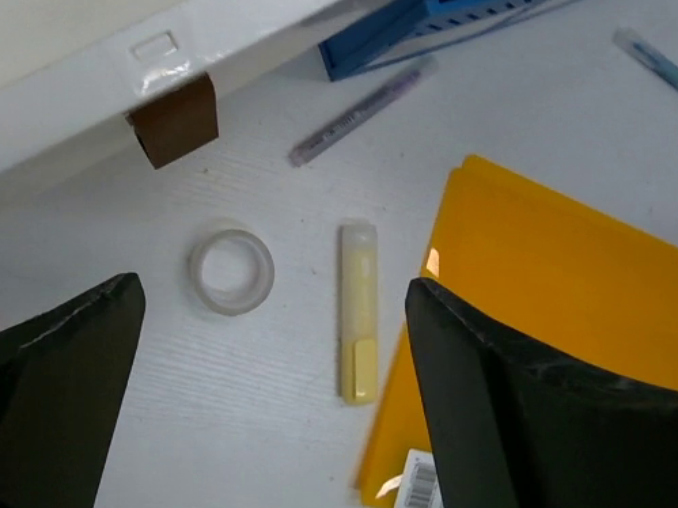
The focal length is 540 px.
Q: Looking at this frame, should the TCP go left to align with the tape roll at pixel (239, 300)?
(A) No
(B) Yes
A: (B)
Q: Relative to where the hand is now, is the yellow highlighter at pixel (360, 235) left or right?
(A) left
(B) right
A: (B)
